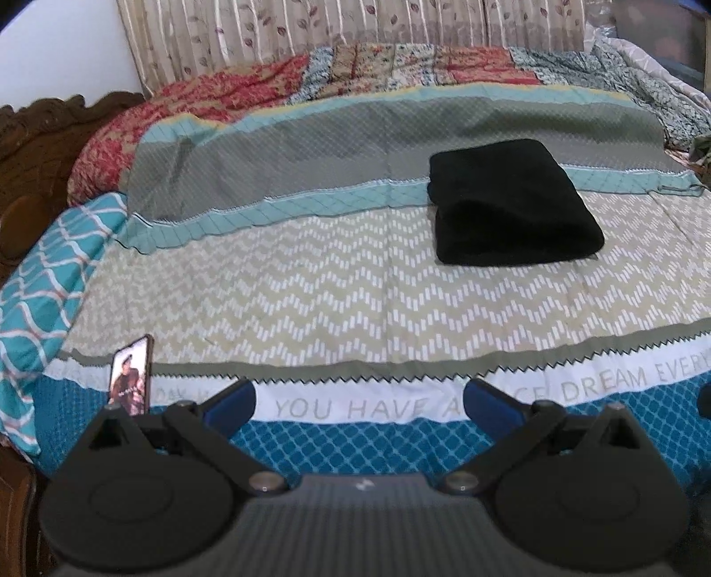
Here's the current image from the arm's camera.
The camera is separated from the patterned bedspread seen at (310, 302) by 15in.
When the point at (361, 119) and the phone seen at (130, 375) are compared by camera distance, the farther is the point at (361, 119).
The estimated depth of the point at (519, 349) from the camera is 11in.
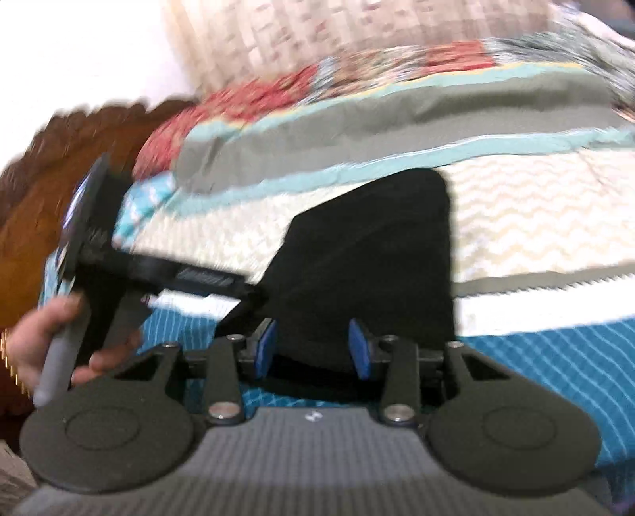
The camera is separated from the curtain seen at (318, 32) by 45in.
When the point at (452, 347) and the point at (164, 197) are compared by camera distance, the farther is the point at (164, 197).
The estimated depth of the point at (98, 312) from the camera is 6in.
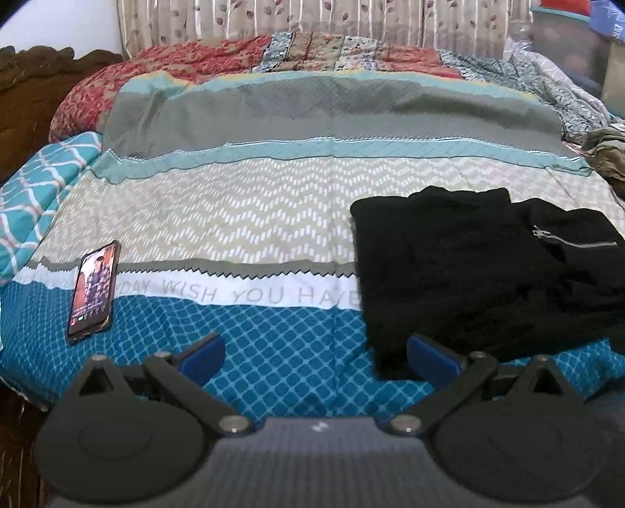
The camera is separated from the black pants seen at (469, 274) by 9in.
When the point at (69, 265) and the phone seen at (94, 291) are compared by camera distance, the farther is the point at (69, 265).
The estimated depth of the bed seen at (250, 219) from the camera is 15in.
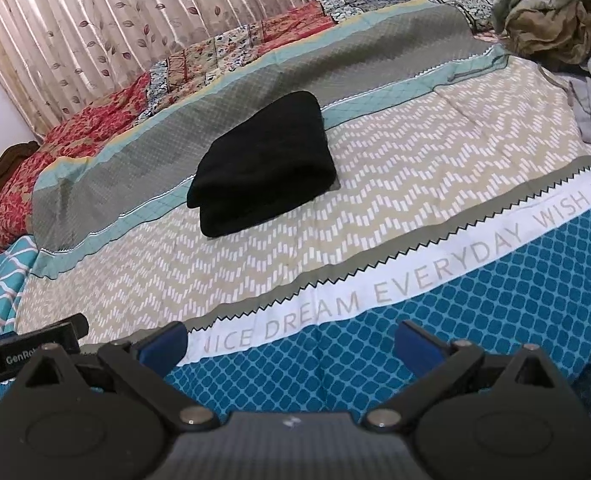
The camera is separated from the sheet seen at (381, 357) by 9in.
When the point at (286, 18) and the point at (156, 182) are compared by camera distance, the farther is the point at (286, 18).
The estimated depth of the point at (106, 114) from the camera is 41in.
